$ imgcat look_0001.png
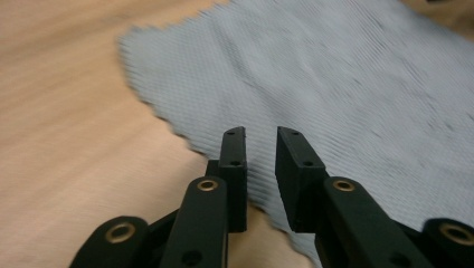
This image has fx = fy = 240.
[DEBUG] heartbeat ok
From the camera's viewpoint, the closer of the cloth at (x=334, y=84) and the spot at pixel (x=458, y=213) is the spot at pixel (x=458, y=213).
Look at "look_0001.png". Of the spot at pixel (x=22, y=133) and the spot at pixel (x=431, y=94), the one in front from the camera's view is the spot at pixel (x=22, y=133).
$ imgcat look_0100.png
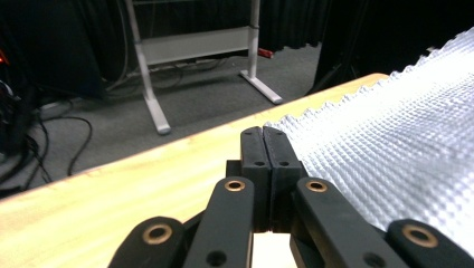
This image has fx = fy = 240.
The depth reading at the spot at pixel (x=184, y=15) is 169.0 cm.
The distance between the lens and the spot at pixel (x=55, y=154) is 117.4 cm.
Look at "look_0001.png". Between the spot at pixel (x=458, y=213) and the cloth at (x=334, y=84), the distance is 11.0 cm.
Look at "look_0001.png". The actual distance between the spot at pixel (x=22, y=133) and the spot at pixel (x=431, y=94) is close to 28.4 cm.
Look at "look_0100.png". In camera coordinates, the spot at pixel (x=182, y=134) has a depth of 131.9 cm.
